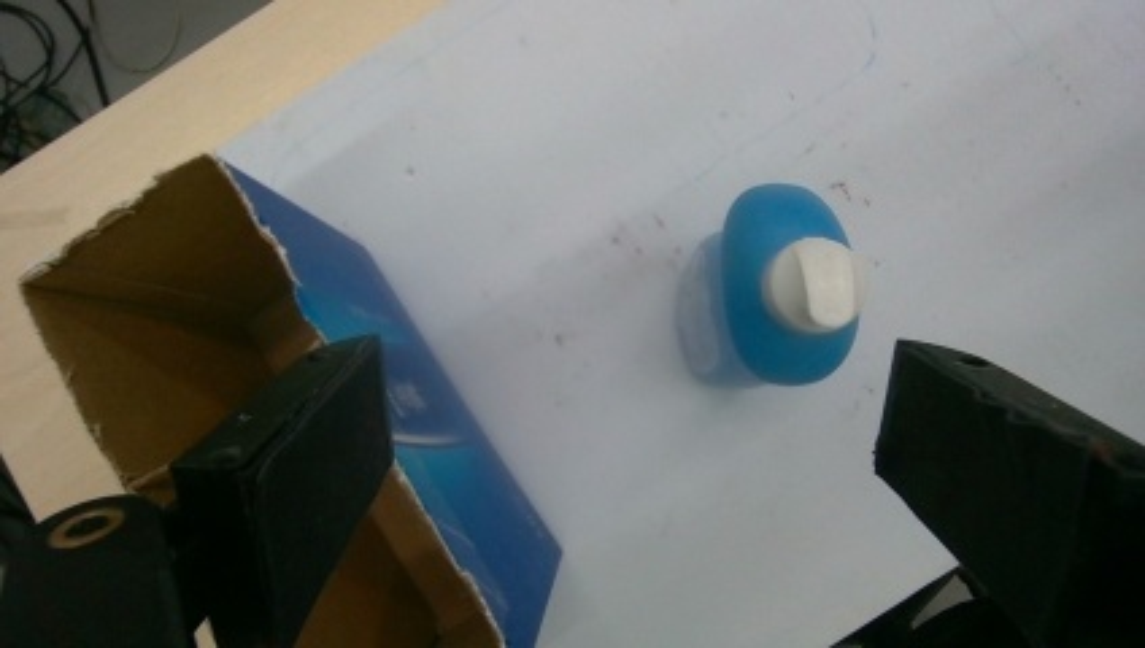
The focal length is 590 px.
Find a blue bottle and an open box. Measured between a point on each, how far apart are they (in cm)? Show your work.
Blue bottle: pixel (781, 306), depth ~ 20.0 cm
Open box: pixel (179, 330), depth ~ 32.1 cm
Difference in the image plane ~ 28.8 cm
Depth difference = 32.1 - 20.0 = 12.1 cm
Straight-line distance = sqrt(difference in the image plane**2 + depth difference**2) = sqrt(28.8**2 + 12.1**2) = 31.2 cm
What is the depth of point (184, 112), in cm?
43.5
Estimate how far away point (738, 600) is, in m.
0.38
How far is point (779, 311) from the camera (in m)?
0.20
